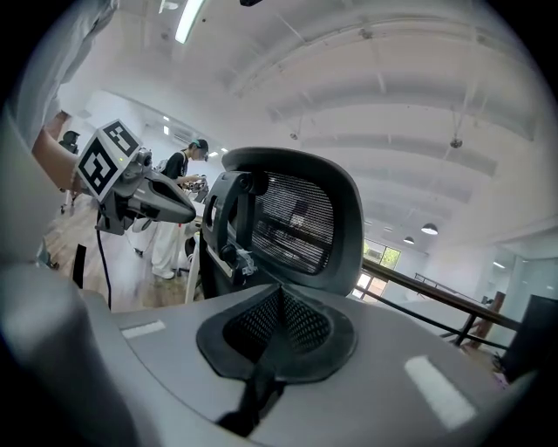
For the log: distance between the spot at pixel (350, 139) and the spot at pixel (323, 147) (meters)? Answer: 0.84
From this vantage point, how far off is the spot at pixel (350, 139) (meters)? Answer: 2.77
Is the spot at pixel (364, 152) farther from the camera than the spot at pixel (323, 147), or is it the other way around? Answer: spot at pixel (323, 147)
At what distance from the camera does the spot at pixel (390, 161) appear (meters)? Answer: 2.69
